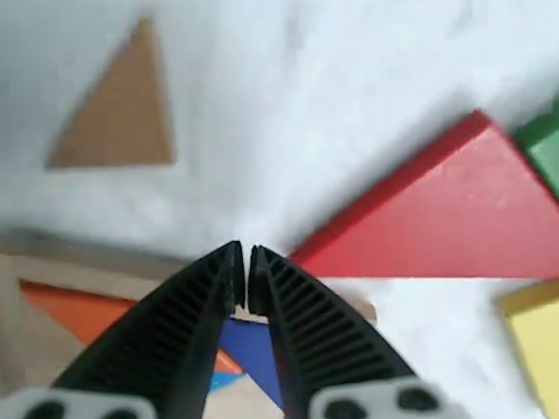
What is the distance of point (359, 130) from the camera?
12.5 centimetres

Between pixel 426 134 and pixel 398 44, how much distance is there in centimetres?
2.7

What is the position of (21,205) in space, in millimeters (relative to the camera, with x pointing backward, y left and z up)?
(-137, 79, 1)

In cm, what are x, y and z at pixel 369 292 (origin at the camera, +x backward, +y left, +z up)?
(-14.7, -2.9, -2.7)

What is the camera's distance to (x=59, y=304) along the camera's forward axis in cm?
14.4

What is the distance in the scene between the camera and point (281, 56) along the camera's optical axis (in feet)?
0.38

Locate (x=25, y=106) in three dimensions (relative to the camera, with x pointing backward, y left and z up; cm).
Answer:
(-12.2, 6.9, 2.8)

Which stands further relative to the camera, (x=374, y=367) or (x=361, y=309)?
(x=361, y=309)

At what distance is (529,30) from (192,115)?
87mm

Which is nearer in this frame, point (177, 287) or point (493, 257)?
point (177, 287)

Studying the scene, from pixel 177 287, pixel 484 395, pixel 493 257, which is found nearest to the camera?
pixel 177 287

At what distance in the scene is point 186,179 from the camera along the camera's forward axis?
0.435 ft

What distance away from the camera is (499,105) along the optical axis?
0.12m

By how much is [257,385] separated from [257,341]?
28 millimetres

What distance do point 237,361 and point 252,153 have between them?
75 mm

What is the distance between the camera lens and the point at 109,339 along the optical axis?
93 millimetres

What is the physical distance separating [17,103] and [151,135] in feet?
0.12

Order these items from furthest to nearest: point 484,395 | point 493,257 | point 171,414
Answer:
point 484,395
point 493,257
point 171,414

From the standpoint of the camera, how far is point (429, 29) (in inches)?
4.32

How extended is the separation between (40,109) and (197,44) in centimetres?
4.8

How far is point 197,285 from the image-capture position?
11.2cm

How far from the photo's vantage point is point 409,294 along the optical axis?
14.6cm
